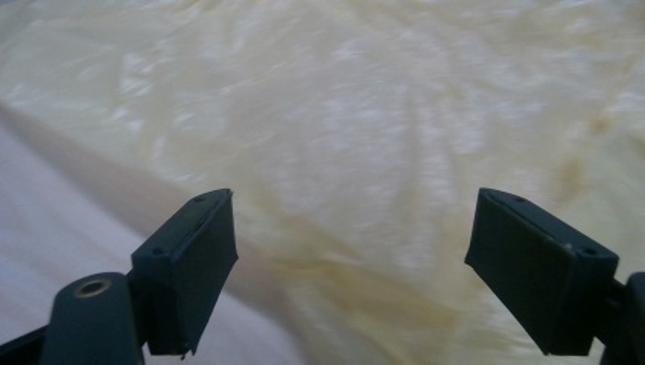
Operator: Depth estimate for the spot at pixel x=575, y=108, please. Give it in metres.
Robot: 0.244 m
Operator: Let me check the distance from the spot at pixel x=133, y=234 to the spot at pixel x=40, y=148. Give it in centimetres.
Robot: 8.0 cm
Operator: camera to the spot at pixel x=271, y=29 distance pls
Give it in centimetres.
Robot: 25.6 cm
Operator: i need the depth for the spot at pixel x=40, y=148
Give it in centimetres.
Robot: 17.8 cm
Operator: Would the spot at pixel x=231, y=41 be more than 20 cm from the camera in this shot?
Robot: yes
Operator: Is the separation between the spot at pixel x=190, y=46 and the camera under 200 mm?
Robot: no
